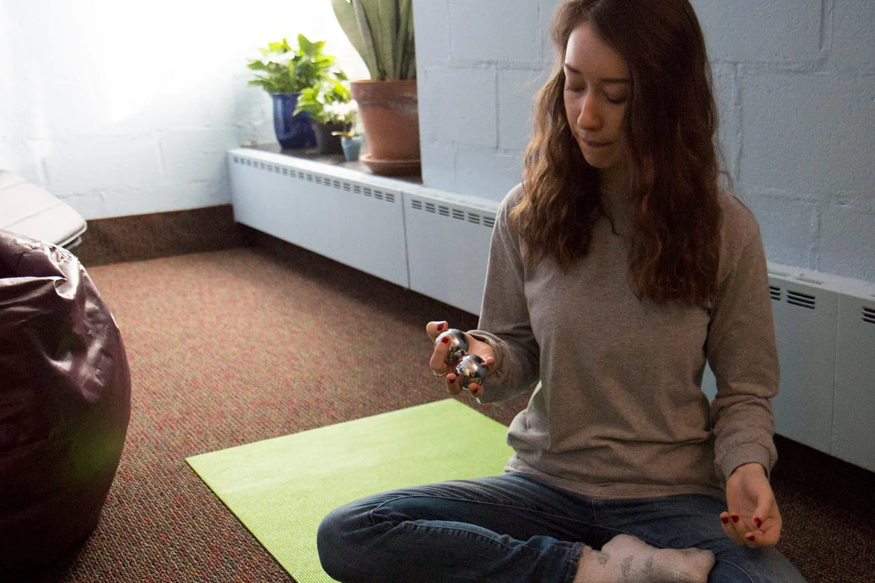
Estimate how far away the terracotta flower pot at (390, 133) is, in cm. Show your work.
Edges: (385, 81), (385, 175)
Real size ≈ 31.5 cm
Apparent size = 175 - 81 = 94 px
Focal length ≈ 960 px
Depth = focal length * real size / apparent size = 960 * 31.5 / 94 = 321.7 cm
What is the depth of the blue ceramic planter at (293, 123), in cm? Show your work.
Edges: (293, 93), (293, 149)
Real size ≈ 23.2 cm
Apparent size = 149 - 93 = 56 px
Depth = focal length * real size / apparent size = 960 * 23.2 / 56 = 397.7 cm
